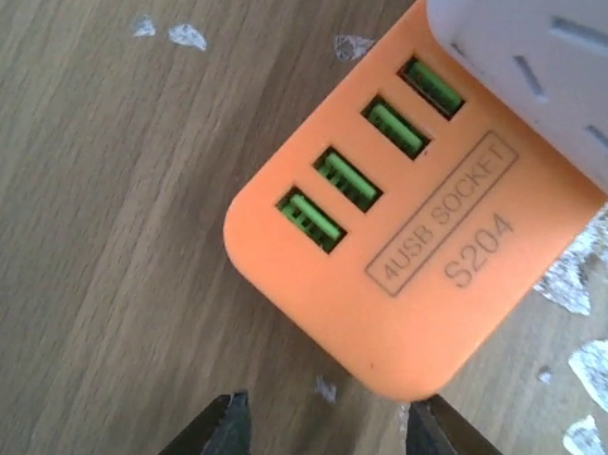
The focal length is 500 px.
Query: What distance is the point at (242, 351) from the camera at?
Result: 11.5 cm
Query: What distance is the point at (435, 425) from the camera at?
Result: 8.0 cm
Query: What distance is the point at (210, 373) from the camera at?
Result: 11.5 cm
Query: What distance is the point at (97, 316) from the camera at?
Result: 11.6 cm
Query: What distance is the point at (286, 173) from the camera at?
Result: 8.4 cm
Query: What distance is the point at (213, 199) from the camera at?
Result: 11.7 cm
